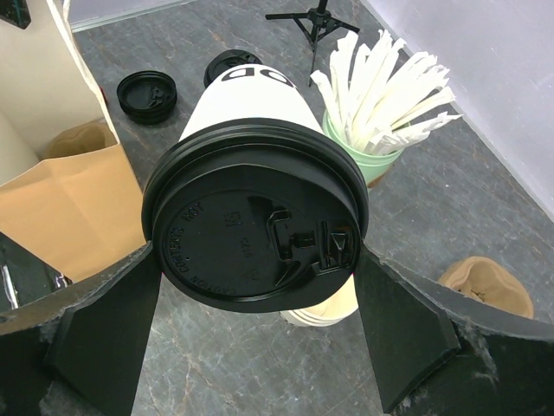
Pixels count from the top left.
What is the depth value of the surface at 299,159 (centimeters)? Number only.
12.7

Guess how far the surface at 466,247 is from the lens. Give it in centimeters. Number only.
58.7

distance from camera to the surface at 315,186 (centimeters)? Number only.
12.5

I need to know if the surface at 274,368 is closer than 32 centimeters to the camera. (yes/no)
No.

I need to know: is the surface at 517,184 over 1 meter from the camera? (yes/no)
No.

